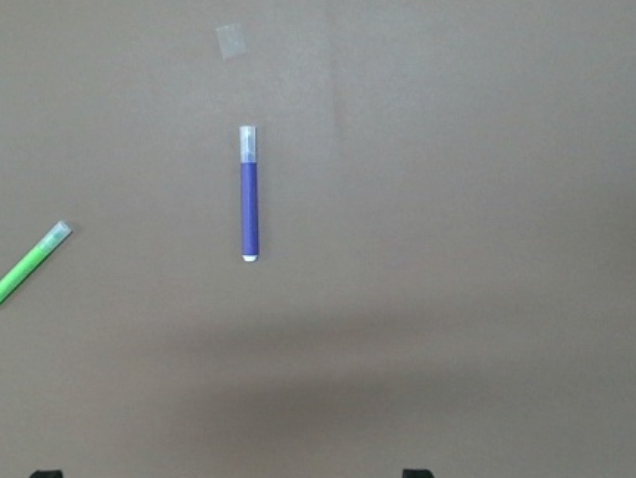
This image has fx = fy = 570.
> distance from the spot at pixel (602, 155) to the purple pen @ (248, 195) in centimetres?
33.7cm.
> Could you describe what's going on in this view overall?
The camera looks at a plain brownish-grey surface with a blue-purple marker near the middle and a green one cut off by the left edge. A small translucent patch is near the top, and two dark tips, likely the gripper's, peek in at the bottom.
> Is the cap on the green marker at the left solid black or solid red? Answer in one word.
Neither
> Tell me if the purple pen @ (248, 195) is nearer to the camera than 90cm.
Yes.
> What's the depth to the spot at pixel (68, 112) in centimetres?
55.9cm.
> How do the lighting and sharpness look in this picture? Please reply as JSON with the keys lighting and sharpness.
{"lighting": "dim and uneven, with soft shadows toward the bottom", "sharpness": "slightly soft"}
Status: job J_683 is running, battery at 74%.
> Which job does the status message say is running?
The running job is J_683.
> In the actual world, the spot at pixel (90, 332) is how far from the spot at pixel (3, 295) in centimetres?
9.9cm.
